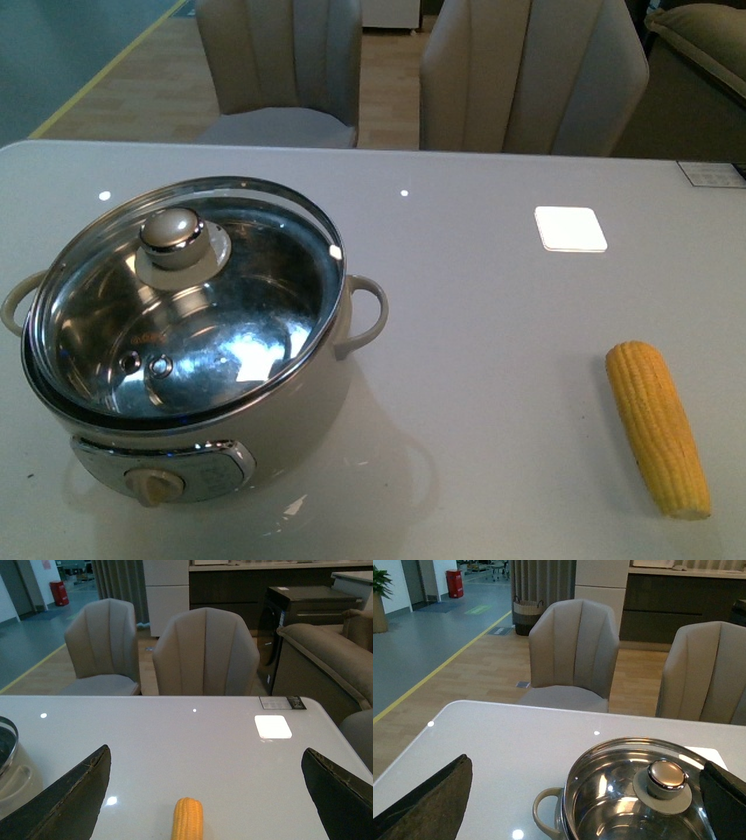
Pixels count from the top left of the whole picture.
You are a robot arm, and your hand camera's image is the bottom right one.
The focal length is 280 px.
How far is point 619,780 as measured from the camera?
429 millimetres

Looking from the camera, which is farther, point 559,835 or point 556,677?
point 556,677

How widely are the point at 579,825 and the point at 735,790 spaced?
0.34 meters

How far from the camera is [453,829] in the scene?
0.09m

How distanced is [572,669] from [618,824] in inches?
49.70

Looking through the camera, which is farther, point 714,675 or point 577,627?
point 577,627

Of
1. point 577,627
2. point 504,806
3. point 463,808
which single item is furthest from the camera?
point 577,627

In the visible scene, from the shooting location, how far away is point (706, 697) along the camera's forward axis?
122.9 centimetres

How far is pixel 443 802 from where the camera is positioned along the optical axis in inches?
3.07

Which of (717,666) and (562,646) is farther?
(562,646)

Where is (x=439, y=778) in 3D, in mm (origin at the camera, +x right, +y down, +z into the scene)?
(-36, 24, 82)

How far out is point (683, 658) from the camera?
44.54 inches

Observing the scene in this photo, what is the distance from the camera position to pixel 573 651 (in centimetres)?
156.8

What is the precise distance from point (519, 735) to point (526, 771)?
13.5cm

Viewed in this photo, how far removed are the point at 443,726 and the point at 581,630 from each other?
0.99 meters

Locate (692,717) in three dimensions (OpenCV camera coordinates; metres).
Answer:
(0.605, 0.079, 1.254)

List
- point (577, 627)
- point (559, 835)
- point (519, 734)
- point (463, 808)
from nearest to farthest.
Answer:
point (463, 808) < point (559, 835) < point (519, 734) < point (577, 627)

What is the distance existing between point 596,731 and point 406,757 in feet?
1.53

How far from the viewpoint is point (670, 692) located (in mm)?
1145

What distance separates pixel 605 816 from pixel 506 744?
0.34 metres

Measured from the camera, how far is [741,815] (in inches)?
3.09

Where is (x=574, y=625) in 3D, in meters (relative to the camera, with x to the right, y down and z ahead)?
(0.084, -0.399, 1.508)

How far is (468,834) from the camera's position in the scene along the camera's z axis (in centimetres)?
45.7
